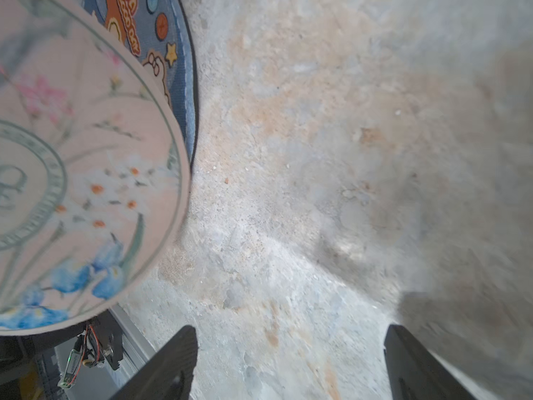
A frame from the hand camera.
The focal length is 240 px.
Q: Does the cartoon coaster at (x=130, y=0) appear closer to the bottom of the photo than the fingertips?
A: No
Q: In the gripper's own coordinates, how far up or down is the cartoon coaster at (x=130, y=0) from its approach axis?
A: Up by 12.7 cm
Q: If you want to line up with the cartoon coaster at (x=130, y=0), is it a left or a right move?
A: left
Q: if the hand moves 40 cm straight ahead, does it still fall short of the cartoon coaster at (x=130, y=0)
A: No
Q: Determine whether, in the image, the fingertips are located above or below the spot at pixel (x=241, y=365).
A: Above
